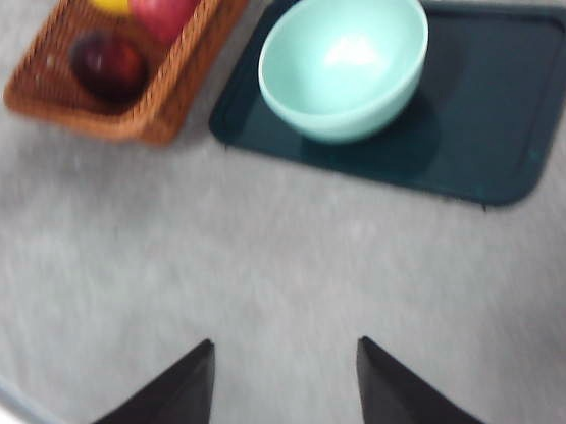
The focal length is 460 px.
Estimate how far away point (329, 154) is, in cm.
36.1
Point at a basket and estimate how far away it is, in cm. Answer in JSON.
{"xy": [102, 107], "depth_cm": 47.3}
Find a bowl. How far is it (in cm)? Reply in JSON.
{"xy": [346, 63], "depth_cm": 37.9}
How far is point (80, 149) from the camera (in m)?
0.471
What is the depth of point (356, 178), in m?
0.349
